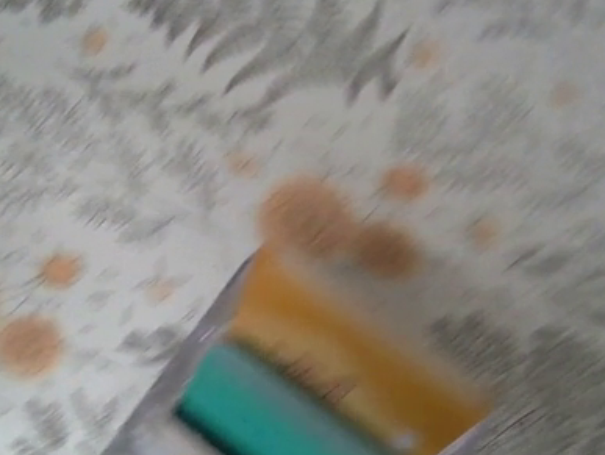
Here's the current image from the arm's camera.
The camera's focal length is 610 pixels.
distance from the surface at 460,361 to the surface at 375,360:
3.9 inches
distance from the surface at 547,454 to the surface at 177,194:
8.2 inches
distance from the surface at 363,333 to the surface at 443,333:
3.8 inches
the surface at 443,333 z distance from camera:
11.3 inches
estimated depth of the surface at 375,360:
7.9 inches
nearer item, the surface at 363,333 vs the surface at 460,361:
the surface at 363,333
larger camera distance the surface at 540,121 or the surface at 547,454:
the surface at 540,121
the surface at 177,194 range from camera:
11.9 inches
